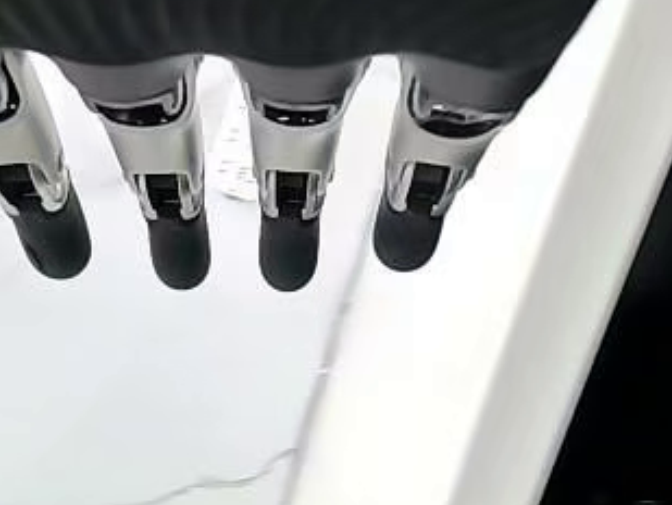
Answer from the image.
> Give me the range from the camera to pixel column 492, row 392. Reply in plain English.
Somewhere near 13.5 inches.
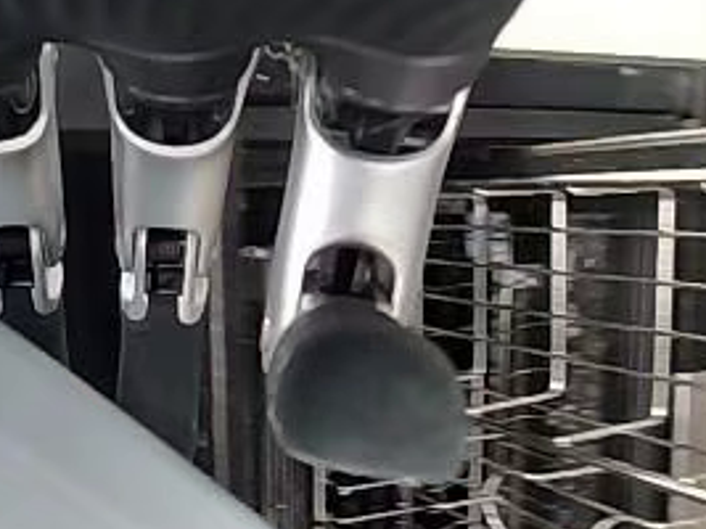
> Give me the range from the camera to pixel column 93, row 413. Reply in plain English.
Somewhere near 3.0 inches.
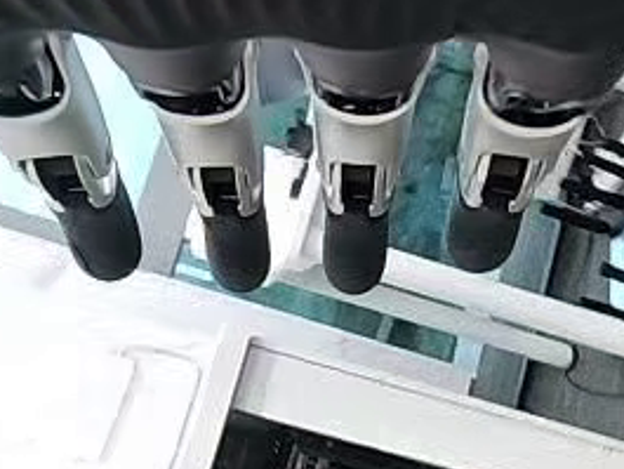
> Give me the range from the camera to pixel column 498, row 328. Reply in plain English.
Somewhere near 59.0 inches.
